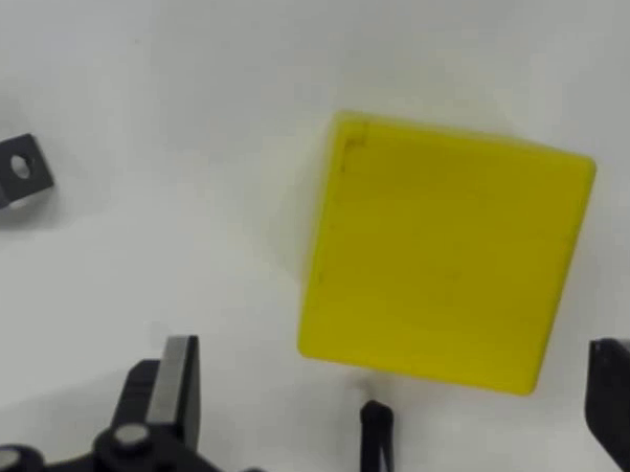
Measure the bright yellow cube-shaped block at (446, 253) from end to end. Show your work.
True span ≈ 4.9 cm
Endpoints: (317, 231), (565, 274)
Span in the image = √((565 − 317)² + (274 − 231)²) = 252 px
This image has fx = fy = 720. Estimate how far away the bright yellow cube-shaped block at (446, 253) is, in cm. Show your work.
Distance = focal length × true span ÷ span in the image = 720 × 4.9 ÷ 252 = 14.0 cm
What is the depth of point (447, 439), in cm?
20.3
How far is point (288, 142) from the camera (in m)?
0.186
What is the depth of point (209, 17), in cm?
18.0
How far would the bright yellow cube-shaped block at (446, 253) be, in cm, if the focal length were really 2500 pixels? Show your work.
Distance = focal length × true span ÷ span in the image = 2500 × 4.9 ÷ 252 = 48.6 cm
